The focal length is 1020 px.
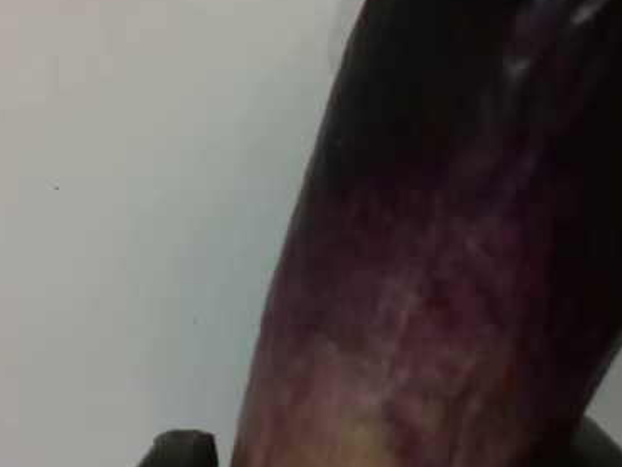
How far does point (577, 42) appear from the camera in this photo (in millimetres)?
76

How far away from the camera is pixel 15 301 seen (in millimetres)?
458

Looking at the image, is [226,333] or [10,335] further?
[10,335]

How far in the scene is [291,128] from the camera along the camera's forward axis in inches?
14.68

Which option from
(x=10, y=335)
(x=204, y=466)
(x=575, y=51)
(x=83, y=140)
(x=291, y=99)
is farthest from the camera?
(x=10, y=335)

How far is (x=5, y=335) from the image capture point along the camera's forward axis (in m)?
0.47

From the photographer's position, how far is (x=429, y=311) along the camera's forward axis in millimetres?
86

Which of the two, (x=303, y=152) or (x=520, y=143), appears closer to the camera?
(x=520, y=143)

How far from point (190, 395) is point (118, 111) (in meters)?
0.12

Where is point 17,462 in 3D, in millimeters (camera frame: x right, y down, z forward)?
(-134, 105, 476)

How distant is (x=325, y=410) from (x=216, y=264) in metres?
0.31

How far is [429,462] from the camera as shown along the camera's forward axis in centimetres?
9.0

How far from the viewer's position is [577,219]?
81 mm

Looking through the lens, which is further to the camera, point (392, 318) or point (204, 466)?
point (204, 466)

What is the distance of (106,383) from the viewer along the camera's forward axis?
0.44m

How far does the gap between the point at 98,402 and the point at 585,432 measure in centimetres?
36.1

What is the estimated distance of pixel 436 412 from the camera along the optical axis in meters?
0.09

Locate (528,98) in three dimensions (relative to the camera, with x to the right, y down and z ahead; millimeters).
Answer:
(17, -10, 78)

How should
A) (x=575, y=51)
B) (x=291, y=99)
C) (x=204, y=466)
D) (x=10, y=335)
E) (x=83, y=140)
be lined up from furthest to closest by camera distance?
1. (x=10, y=335)
2. (x=83, y=140)
3. (x=291, y=99)
4. (x=204, y=466)
5. (x=575, y=51)

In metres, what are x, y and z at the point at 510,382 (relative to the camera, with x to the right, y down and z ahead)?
(0.017, 0.013, 0.087)

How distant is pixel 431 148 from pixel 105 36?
0.34m

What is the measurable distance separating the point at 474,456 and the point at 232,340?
12.46 inches
